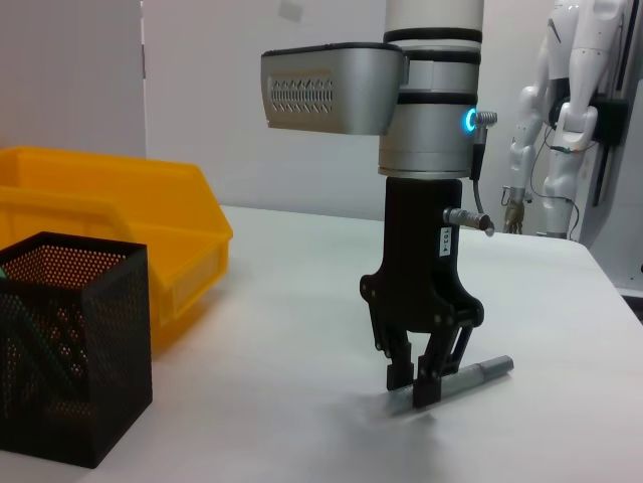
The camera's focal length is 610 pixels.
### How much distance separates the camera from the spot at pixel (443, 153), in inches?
Roughly 12.6 in

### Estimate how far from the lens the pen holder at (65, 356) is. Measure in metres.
Roughly 0.322 m

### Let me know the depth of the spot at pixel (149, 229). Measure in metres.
Roughly 0.563 m

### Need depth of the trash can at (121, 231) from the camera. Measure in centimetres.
Roughly 42.8 cm

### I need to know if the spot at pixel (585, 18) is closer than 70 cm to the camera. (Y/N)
N

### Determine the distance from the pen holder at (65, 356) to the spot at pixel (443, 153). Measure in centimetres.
Roughly 22.4 cm

